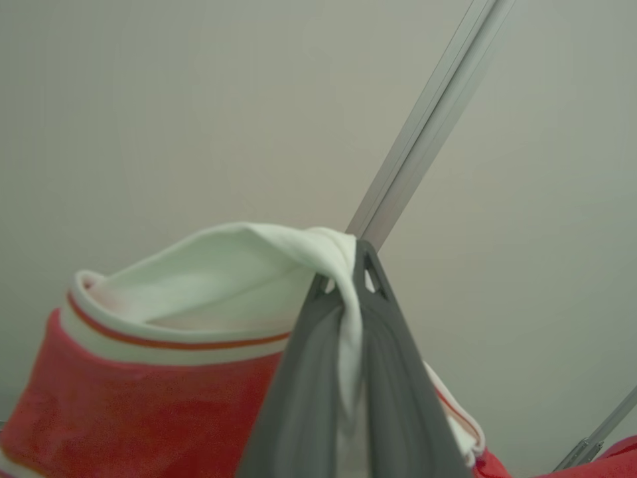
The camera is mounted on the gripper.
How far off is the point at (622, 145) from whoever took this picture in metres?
Looks like 0.465m.
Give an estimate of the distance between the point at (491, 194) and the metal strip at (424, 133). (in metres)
Just about 0.153m.
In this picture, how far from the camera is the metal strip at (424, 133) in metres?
Maybe 0.418m.
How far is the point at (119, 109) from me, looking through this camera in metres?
Its depth is about 0.357m.
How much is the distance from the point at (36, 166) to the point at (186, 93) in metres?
Close to 0.176m.
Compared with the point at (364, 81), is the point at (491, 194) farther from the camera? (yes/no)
Yes.
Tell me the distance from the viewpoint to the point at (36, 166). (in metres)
About 0.366m.
